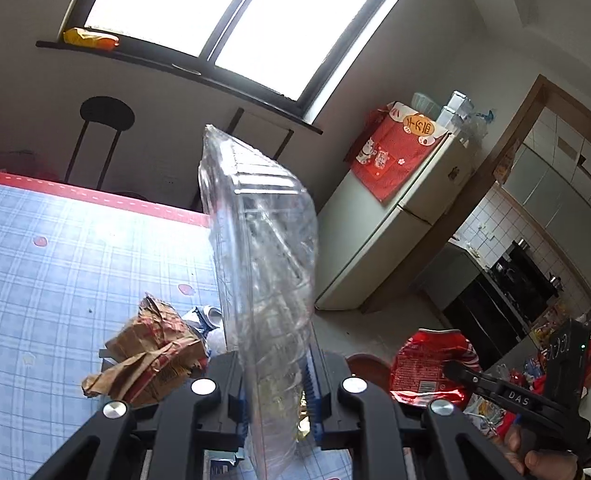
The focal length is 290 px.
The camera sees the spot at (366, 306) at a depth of 2.15 m.
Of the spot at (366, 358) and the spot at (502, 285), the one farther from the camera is the spot at (502, 285).
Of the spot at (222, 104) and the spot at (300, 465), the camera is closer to the spot at (300, 465).
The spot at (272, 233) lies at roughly 0.08 m from the camera.
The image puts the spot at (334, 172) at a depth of 1.93 m.
